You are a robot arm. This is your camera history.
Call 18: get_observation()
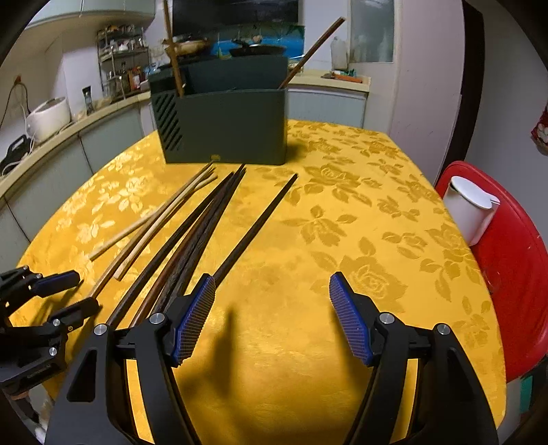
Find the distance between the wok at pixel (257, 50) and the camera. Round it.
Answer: about 79 centimeters
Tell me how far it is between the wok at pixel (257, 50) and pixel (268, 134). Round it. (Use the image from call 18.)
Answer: about 91 centimeters
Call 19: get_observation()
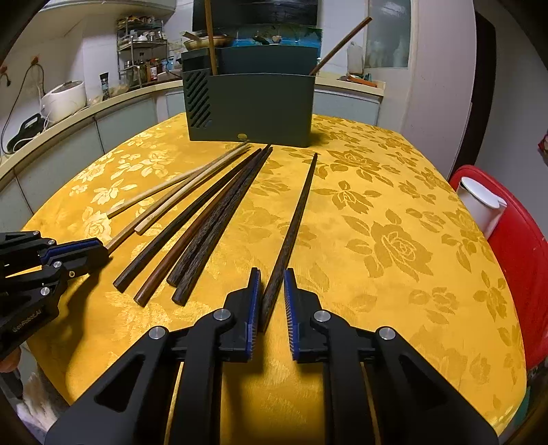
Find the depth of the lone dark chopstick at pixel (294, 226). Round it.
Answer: about 17 centimeters
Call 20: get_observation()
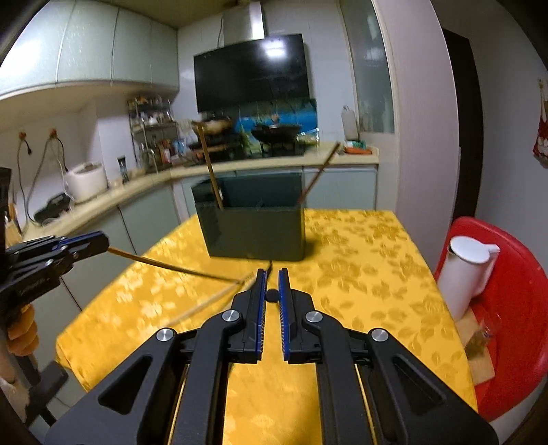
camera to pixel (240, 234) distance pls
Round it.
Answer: about 40 centimeters
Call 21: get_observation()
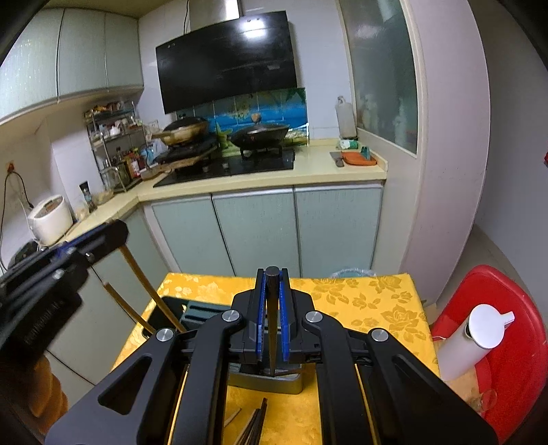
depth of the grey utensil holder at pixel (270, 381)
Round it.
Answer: about 21 centimeters
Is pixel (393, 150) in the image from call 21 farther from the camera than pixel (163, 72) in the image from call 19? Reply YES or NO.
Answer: NO
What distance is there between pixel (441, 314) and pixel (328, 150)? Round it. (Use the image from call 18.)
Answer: about 31 centimeters
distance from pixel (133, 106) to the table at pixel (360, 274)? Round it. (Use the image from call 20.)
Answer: about 165 centimeters
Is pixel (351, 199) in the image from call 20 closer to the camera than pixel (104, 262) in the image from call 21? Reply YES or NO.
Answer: NO
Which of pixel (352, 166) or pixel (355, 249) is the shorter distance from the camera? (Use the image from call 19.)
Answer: pixel (355, 249)
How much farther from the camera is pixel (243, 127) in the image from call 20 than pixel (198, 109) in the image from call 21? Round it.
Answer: 32 centimeters
